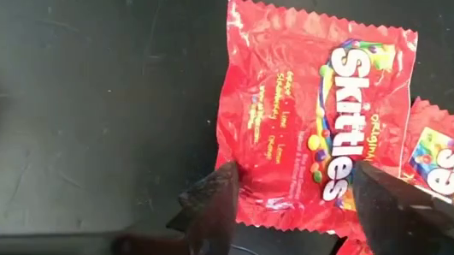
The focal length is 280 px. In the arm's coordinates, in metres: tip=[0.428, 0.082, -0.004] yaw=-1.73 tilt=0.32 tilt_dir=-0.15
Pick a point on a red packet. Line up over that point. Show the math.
Red packet: at (314, 115)
Going straight down, the gripper lands at: (292, 179)
Gap right in the picture: about 0.007 m
Gap up in the picture: about 0.024 m
Picture right, in the arm's axes = (cos(yaw), sin(yaw)) = (cos(-1.73), sin(-1.73)) = (-0.159, -0.987)
Picture up, in the arm's axes = (-sin(yaw), cos(yaw)) = (0.987, -0.159)
Move = gap right * picture right + gap up * picture up = 0.007 * (-0.159, -0.987) + 0.024 * (0.987, -0.159) = (0.023, -0.011) m
Target = tip + move = (0.428, 0.082) + (0.023, -0.011) = (0.451, 0.071) m
Length of the move = sqrt(0.023^2 + (-0.011)^2) = 0.025 m
Lined up before moving (within 0.02 m)? 0.025 >= 0.02, so no
